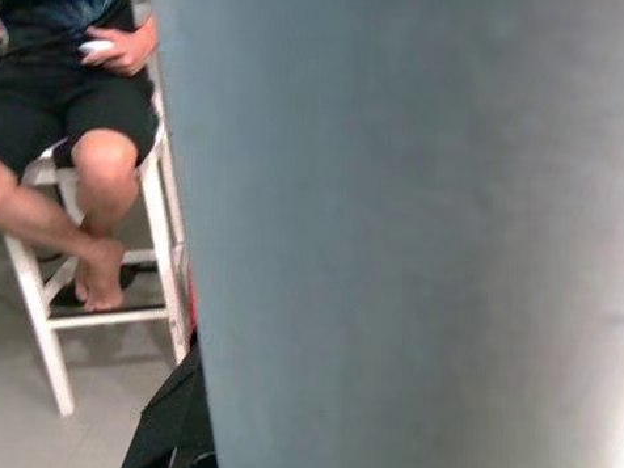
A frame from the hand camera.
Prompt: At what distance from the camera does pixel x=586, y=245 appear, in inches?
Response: 1.9 in.

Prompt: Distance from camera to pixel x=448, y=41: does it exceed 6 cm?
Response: No.

